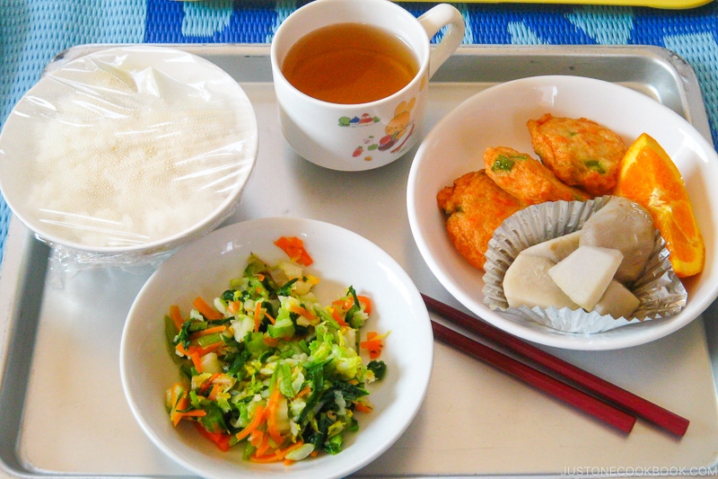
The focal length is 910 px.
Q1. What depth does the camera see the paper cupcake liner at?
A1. ~458 millimetres

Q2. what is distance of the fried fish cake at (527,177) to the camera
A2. ~458 millimetres

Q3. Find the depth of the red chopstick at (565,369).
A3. ~436 millimetres

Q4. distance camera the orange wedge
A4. ~446 millimetres

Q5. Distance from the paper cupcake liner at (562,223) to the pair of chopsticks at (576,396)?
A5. ~87 millimetres

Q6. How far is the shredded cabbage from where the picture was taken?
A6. ~410 millimetres

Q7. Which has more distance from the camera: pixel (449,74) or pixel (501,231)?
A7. Pixel (449,74)

